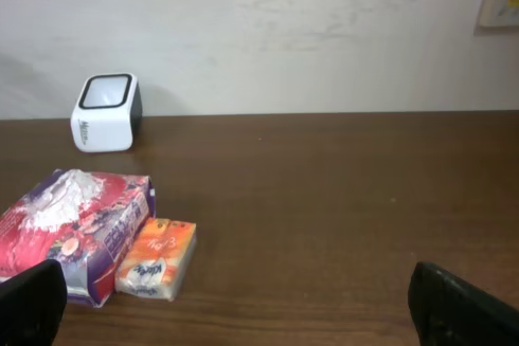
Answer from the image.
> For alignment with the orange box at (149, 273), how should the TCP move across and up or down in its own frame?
Left by 7.0 cm; down by 13.8 cm.
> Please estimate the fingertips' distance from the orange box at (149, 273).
21.3 cm.
